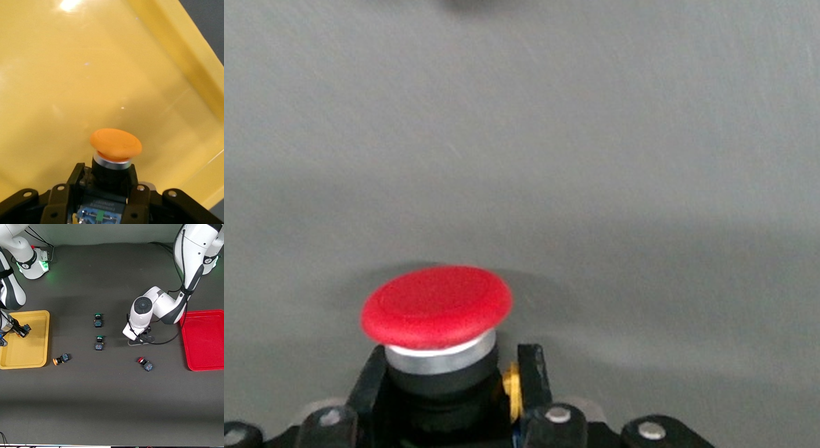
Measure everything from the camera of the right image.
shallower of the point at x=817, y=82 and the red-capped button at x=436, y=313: the red-capped button at x=436, y=313
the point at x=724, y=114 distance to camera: 15.6 cm
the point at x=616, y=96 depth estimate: 15.3 cm
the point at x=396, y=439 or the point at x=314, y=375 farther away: the point at x=314, y=375
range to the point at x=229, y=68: 14.5 cm
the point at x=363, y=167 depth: 15.3 cm
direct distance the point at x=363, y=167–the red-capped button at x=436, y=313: 4.9 cm
